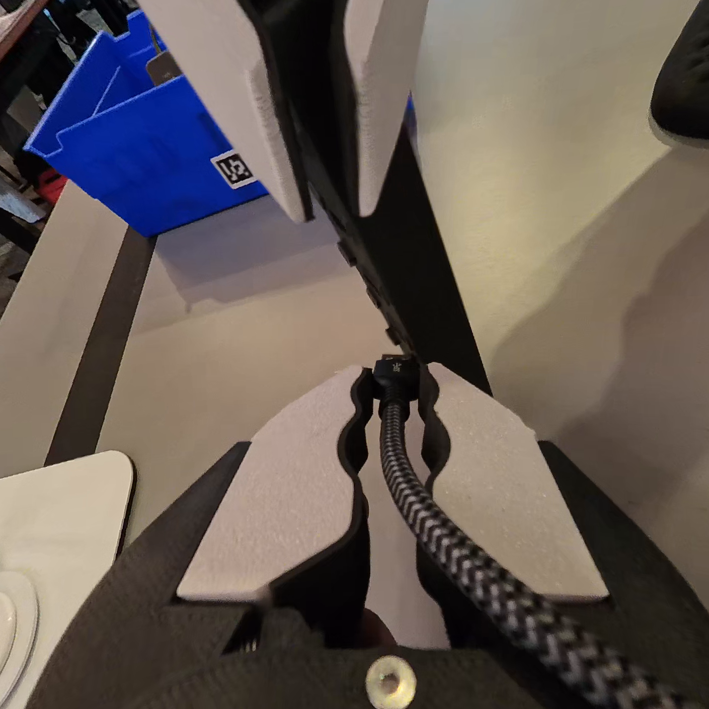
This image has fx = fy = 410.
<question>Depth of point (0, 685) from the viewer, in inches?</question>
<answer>8.5 inches</answer>
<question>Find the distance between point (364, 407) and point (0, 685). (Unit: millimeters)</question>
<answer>269 millimeters</answer>
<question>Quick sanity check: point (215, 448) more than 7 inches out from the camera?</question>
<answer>yes</answer>
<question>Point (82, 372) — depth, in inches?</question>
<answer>14.2 inches</answer>
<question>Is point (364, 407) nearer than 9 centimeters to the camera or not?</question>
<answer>no</answer>
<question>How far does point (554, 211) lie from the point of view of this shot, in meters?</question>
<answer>0.262 meters</answer>
